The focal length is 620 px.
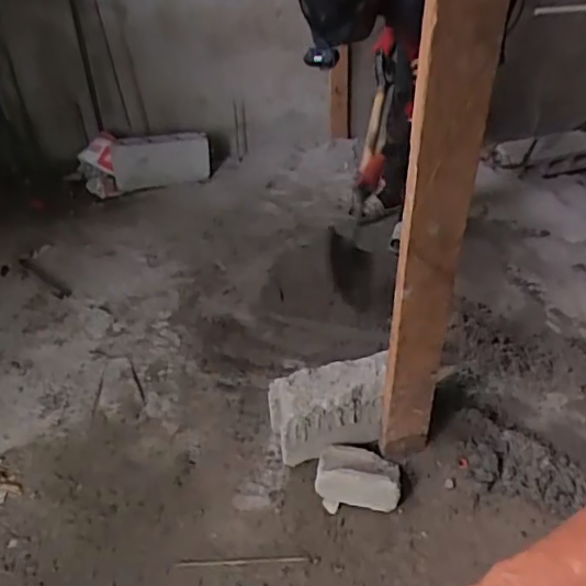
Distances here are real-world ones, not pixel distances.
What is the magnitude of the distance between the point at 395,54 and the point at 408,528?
70.15 inches

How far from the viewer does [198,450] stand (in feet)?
5.143

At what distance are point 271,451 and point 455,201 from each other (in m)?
0.810

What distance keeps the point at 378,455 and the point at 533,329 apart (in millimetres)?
729

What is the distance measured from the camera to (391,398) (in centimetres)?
137.8

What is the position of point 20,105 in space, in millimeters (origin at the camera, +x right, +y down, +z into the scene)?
(-1114, -764, 2526)

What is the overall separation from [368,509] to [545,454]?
469mm

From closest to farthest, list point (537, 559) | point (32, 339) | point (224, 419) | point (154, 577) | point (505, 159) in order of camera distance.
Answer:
point (537, 559), point (154, 577), point (224, 419), point (32, 339), point (505, 159)

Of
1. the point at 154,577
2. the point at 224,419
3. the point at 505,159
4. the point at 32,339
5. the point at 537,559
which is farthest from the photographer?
the point at 505,159

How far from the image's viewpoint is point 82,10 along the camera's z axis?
237.4 cm

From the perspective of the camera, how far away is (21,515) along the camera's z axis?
56.73 inches

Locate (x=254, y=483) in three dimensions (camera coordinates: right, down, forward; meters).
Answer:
(-0.094, 0.460, 1.496)

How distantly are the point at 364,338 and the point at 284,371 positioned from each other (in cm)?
29.7

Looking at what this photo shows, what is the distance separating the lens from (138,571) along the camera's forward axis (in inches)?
52.99

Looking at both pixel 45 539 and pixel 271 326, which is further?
pixel 271 326

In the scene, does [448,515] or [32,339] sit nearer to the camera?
[448,515]

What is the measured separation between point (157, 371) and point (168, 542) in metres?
0.529

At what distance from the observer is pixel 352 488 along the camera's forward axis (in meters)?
1.429

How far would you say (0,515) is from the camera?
4.729 feet

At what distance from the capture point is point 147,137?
8.768ft

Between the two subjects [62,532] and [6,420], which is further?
[6,420]

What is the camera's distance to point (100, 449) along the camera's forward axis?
159.3 centimetres

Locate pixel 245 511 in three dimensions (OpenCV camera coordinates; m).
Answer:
(-0.111, 0.511, 1.443)
